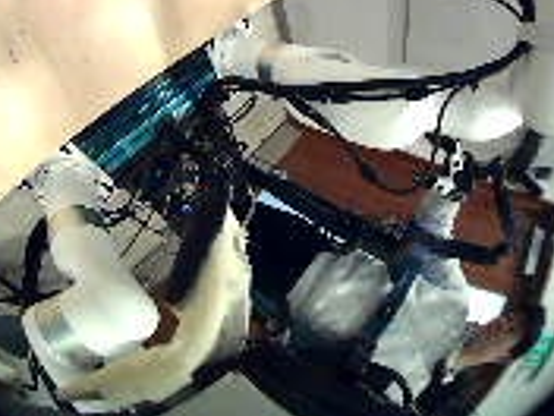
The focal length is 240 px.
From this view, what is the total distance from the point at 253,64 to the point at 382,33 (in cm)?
94.8

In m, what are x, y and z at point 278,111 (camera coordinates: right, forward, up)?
(0.017, 1.795, 0.733)

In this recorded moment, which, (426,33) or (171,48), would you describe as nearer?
(171,48)

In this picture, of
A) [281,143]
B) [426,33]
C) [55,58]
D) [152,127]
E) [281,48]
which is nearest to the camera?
[55,58]

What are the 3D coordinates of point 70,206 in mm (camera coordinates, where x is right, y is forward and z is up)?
(-296, 305, -38)

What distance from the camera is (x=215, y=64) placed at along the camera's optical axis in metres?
0.435

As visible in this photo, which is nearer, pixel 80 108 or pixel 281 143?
pixel 80 108

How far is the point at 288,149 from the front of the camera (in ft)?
5.936

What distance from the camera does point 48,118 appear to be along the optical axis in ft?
0.841

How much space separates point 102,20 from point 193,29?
16.5 cm

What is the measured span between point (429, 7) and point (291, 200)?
0.980 meters

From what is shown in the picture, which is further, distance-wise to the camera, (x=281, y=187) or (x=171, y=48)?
(x=281, y=187)

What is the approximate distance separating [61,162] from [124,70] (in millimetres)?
209

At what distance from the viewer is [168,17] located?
0.898 feet

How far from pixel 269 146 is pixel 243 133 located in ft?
0.912

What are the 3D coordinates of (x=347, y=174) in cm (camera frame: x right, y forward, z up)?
(47.6, 164.6, 19.9)

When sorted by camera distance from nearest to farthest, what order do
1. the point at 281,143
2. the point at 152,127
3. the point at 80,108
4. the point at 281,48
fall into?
the point at 80,108 → the point at 281,48 → the point at 152,127 → the point at 281,143

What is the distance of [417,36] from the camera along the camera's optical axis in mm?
821

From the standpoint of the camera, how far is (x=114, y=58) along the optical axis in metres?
0.265

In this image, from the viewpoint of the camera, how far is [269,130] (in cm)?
185.1

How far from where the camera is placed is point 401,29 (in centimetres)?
83.3

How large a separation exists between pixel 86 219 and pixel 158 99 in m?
0.264

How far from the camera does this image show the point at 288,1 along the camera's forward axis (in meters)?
1.016
